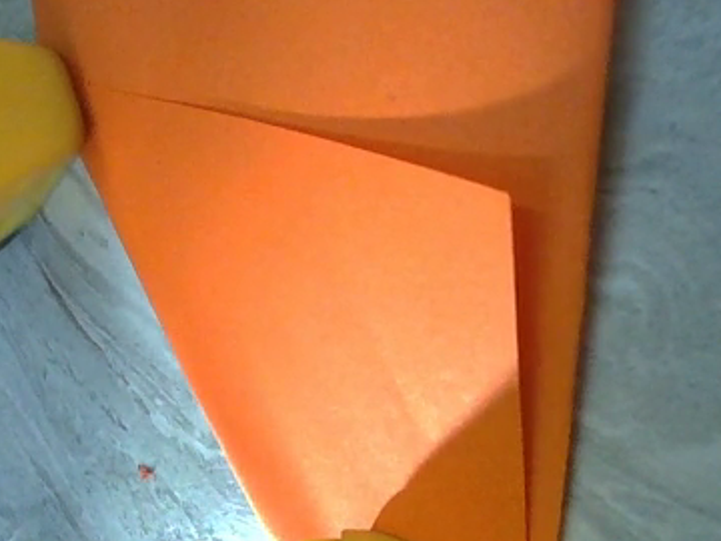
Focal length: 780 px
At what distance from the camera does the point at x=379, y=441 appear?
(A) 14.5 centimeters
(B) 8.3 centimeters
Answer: (B)
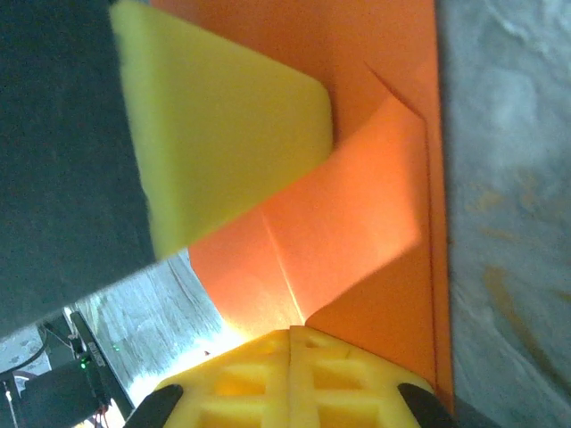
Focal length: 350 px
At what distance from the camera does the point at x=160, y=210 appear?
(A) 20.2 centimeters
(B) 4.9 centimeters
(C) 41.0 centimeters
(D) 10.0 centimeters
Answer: (B)
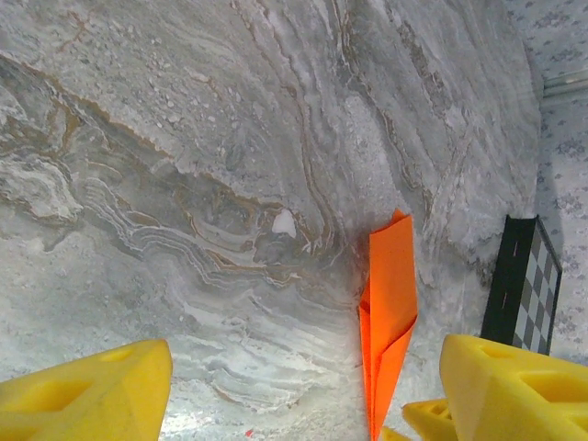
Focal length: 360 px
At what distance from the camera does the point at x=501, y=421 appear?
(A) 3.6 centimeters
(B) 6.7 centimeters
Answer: (B)
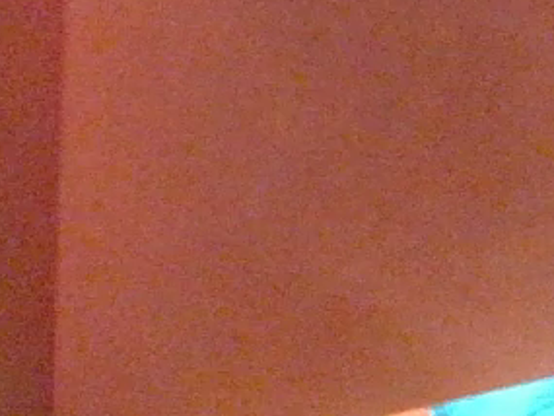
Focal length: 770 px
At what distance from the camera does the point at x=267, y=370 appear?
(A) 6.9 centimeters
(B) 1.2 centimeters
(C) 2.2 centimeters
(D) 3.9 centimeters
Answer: (A)
